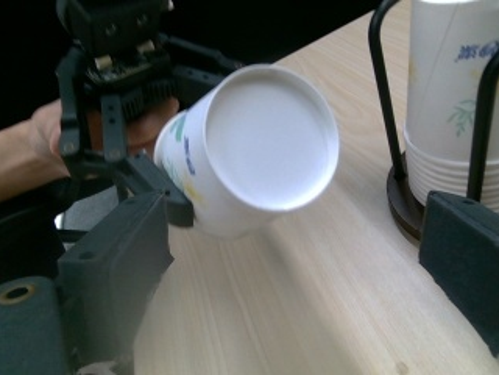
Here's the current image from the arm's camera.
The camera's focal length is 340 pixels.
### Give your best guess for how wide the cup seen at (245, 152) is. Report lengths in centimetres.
6.9 centimetres

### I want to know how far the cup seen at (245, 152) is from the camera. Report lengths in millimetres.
125 millimetres

